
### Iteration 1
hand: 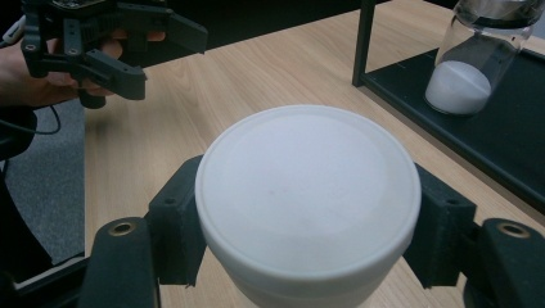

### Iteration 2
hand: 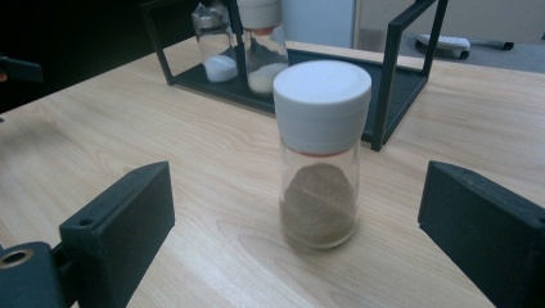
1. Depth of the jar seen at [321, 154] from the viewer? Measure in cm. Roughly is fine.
17 centimetres
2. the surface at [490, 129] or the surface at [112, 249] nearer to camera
the surface at [112, 249]
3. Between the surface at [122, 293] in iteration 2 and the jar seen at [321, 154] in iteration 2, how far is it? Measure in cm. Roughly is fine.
13 centimetres
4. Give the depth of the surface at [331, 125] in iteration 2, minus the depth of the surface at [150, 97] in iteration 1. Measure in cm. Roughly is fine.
-22 centimetres
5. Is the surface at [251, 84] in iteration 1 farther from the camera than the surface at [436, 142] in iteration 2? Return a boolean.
true
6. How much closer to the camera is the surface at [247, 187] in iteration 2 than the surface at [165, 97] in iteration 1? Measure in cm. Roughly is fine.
7 centimetres
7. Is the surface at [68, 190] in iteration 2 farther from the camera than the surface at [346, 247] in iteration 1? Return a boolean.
true
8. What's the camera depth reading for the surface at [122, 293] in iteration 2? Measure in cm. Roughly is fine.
7 centimetres
